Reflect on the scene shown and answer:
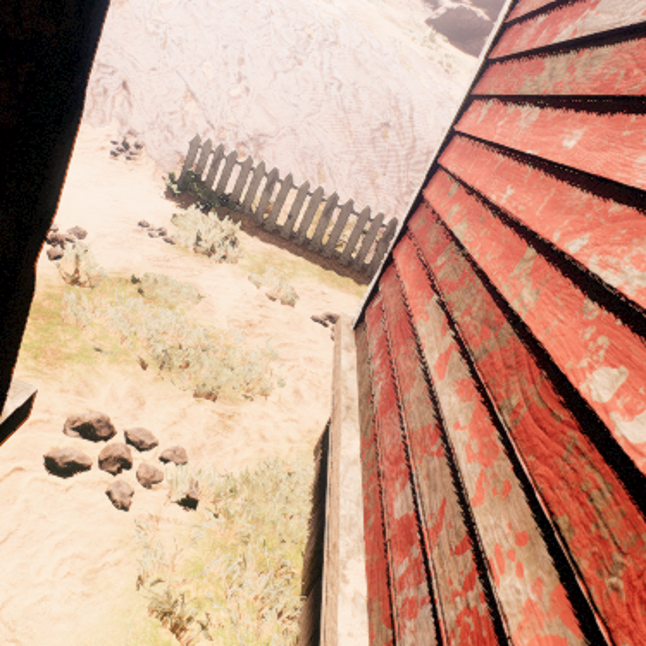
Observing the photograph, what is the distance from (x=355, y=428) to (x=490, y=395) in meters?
1.26

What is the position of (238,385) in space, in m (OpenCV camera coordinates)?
(-0.70, 0.47, 4.49)

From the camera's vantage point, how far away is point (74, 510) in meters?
2.94

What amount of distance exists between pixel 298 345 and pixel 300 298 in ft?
4.15

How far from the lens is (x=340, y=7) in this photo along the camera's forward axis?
47.1 ft

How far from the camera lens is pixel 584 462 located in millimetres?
1204

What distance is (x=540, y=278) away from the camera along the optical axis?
164 centimetres

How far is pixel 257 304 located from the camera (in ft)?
20.4

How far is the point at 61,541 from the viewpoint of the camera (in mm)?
2765

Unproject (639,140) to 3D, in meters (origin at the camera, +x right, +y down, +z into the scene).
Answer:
(0.75, -0.45, 1.40)

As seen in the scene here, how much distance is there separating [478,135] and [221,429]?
261 cm

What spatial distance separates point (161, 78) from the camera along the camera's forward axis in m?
10.1

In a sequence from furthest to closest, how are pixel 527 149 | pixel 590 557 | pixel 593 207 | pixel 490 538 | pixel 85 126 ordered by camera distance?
pixel 85 126, pixel 527 149, pixel 593 207, pixel 490 538, pixel 590 557

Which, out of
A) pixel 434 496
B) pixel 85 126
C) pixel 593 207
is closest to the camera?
pixel 593 207

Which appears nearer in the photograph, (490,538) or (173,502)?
(490,538)

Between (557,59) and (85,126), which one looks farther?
(85,126)

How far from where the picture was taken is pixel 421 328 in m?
2.49

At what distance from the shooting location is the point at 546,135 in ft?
6.39

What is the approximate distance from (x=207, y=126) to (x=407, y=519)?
964 centimetres

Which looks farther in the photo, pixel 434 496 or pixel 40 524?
pixel 40 524

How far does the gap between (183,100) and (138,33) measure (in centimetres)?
208

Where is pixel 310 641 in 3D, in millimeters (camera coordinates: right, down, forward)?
(-85, 1397, 2755)

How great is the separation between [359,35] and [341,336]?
12.5 metres
